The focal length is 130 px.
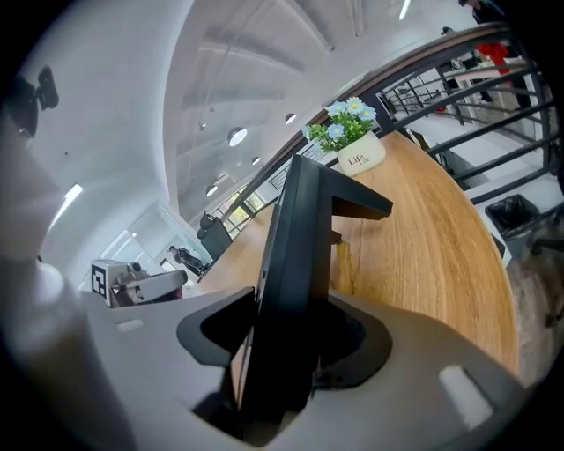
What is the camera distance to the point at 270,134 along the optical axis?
4.58 m

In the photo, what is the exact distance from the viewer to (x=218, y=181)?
14.145 ft

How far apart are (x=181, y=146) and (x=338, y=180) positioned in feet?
10.90

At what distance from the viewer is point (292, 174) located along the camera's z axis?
0.346 feet

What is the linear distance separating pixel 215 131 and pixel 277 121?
2.51 metres

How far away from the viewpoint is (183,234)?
223.9 cm

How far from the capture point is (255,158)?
4.85 meters

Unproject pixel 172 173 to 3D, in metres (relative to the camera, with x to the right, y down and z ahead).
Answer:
(-1.488, -0.672, 1.430)

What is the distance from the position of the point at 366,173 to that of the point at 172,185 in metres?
2.37

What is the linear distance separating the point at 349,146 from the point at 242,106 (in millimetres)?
3781

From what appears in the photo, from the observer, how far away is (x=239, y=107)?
2527 millimetres

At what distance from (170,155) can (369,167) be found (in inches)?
71.79

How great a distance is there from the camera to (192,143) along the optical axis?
237.4 cm

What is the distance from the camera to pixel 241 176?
4.85 metres

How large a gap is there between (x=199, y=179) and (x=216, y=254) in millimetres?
3328

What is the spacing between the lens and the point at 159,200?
6.243ft

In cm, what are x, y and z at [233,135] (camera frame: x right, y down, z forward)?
(-89.0, -158.8, 205.0)

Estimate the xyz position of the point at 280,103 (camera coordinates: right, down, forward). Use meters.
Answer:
(-0.075, -4.091, 3.619)
